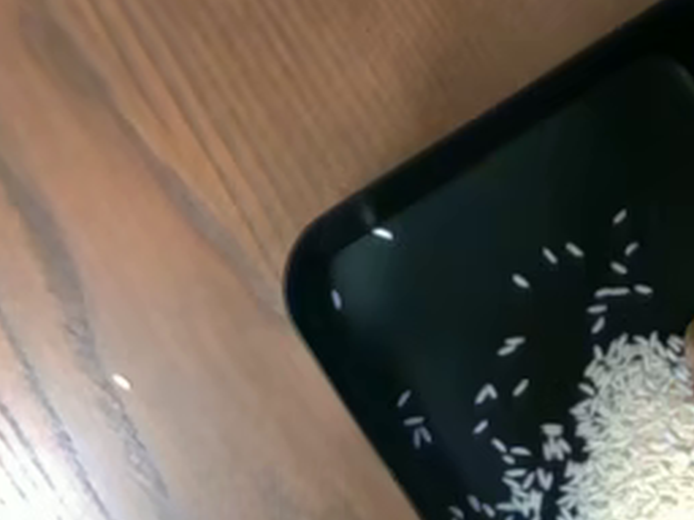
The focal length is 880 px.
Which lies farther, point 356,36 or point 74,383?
point 356,36

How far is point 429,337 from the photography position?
306 mm

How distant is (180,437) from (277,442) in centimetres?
3.3

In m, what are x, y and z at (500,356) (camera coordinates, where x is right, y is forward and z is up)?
(0.054, 0.307, -0.034)

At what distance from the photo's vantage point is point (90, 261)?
11.84 inches

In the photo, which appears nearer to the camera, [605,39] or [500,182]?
[605,39]

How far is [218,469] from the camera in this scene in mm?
297

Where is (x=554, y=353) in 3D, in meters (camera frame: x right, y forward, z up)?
(0.073, 0.309, -0.033)

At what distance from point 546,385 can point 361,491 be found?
0.074m

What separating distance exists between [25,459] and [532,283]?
0.182 meters

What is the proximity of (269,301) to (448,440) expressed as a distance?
0.078 m

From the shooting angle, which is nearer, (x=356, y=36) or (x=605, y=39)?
(x=605, y=39)

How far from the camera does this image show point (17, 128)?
0.994 feet

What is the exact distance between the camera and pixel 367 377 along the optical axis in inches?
11.89

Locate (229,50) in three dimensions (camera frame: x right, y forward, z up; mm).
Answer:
(-41, 312, 74)

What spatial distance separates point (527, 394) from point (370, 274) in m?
0.069

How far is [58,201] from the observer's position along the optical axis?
30.2cm

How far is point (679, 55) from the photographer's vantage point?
0.321 metres

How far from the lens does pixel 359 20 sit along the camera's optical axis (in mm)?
318

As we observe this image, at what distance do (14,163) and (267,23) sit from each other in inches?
3.92

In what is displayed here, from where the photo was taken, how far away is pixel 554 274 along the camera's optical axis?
312mm
